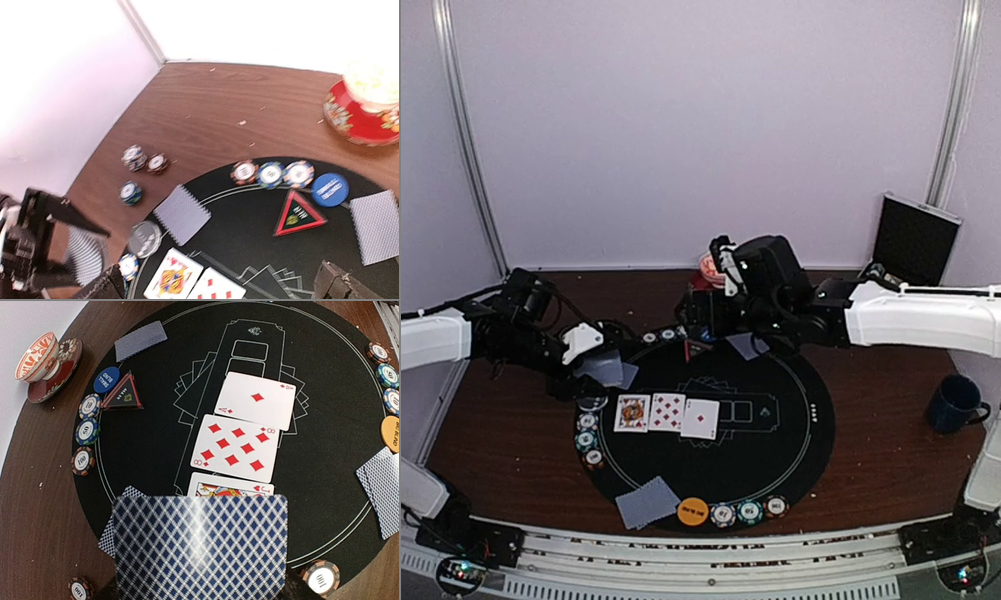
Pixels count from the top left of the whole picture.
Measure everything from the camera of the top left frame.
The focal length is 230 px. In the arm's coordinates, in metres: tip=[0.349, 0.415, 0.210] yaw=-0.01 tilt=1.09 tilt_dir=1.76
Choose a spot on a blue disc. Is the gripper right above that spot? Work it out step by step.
Blue disc: at (330, 189)
Where the gripper would land: (277, 293)
Gap right in the picture ≈ 0.088 m
Gap up in the picture ≈ 0.124 m
Picture right, in the arm's axes = (cos(yaw), sin(yaw)) = (cos(-0.01), sin(-0.01)) = (1.000, -0.010)
Picture up, in the arm's axes = (-sin(yaw), cos(yaw)) = (0.010, 1.000)
Move = gap right * picture right + gap up * picture up = 0.088 * (1.000, -0.010) + 0.124 * (0.010, 1.000) = (0.089, 0.123) m
Target = tip + move = (0.349, 0.415) + (0.089, 0.123) = (0.438, 0.538) m
Distance to move = sqrt(0.089^2 + 0.123^2) = 0.152 m
Lined up (within 0.02 m)? 0.152 >= 0.02, so no
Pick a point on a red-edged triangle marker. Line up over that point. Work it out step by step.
Red-edged triangle marker: at (295, 213)
Where the gripper would land: (277, 293)
Gap right in the picture ≈ 0.035 m
Gap up in the picture ≈ 0.099 m
Picture right, in the arm's axes = (cos(yaw), sin(yaw)) = (cos(-0.01), sin(-0.01)) = (1.000, -0.010)
Picture up, in the arm's axes = (-sin(yaw), cos(yaw)) = (0.010, 1.000)
Move = gap right * picture right + gap up * picture up = 0.035 * (1.000, -0.010) + 0.099 * (0.010, 1.000) = (0.036, 0.099) m
Target = tip + move = (0.349, 0.415) + (0.036, 0.099) = (0.385, 0.514) m
Distance to move = sqrt(0.036^2 + 0.099^2) = 0.105 m
Lined up to begin with (within 0.02 m)? 0.105 >= 0.02, so no
